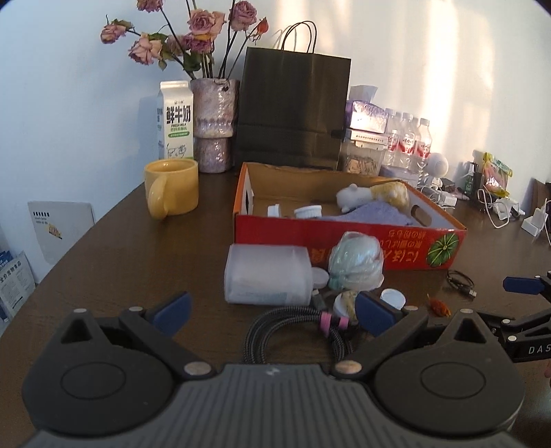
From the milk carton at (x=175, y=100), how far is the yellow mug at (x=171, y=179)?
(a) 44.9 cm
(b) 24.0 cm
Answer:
(b)
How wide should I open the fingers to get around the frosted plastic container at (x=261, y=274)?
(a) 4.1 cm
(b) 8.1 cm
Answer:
(b)
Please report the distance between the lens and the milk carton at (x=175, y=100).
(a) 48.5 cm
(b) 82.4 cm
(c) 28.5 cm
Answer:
(a)
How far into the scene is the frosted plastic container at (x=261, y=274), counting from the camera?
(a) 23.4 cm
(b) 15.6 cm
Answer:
(a)
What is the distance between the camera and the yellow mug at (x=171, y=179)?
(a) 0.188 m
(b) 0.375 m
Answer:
(b)
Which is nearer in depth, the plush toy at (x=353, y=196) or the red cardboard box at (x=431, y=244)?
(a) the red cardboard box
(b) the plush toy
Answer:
(a)
